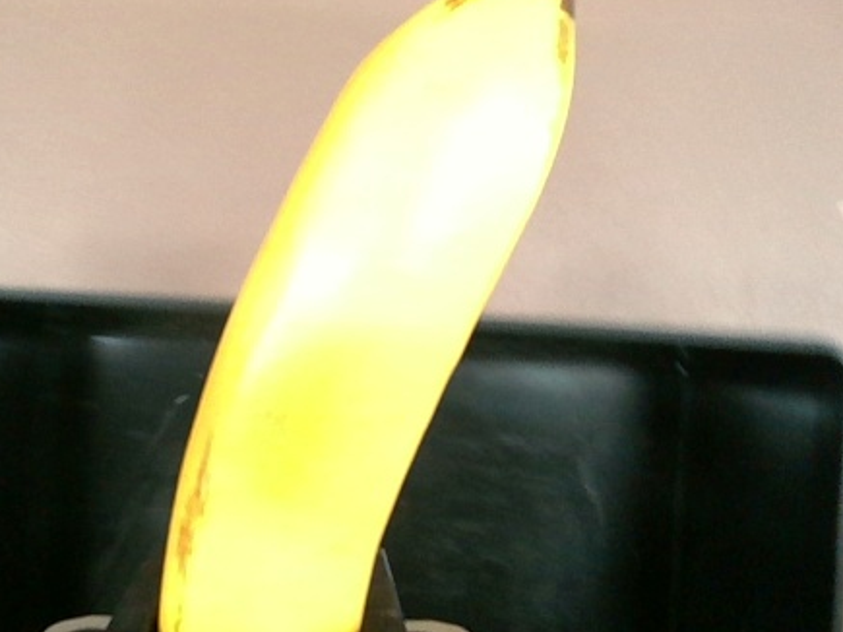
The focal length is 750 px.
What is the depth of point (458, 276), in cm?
10.3
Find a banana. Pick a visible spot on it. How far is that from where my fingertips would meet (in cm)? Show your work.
Where the fingertips would meet: pixel (267, 614), depth ≈ 16.4 cm
Banana: pixel (396, 229), depth ≈ 10.1 cm
Ahead = object depth − fingertip depth = 10.1 − 16.4 = -6.3 cm
Right of the fingertips ≈ 2.1 cm
Down from the fingertips ≈ -7.6 cm
Distance = √(ahead² + right² + down²) = √((-6.3)² + 2.1² + (-7.6)²) = 10.1 cm
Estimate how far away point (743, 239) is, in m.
0.349
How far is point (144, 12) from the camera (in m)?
0.356
